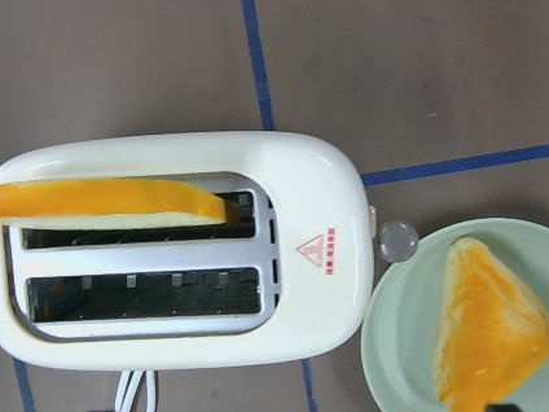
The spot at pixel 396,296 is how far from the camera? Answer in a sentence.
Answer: The scene depth at the spot at pixel 396,296 is 48.9 centimeters.
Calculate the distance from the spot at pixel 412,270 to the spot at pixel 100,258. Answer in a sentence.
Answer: Between the spot at pixel 412,270 and the spot at pixel 100,258, the distance is 25.9 centimeters.
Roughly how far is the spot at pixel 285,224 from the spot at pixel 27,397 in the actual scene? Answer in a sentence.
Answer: The spot at pixel 285,224 and the spot at pixel 27,397 sit about 33.9 centimeters from each other.
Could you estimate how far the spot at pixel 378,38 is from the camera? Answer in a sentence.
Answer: The spot at pixel 378,38 has a depth from the camera of 46.5 centimeters.
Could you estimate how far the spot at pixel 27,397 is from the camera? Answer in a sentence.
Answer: The spot at pixel 27,397 has a depth from the camera of 52.2 centimeters.
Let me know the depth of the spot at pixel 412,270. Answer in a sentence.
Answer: From the lens, the spot at pixel 412,270 is about 48.4 centimeters away.
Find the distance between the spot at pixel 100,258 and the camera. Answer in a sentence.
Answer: The range from the camera to the spot at pixel 100,258 is 33.1 centimeters.
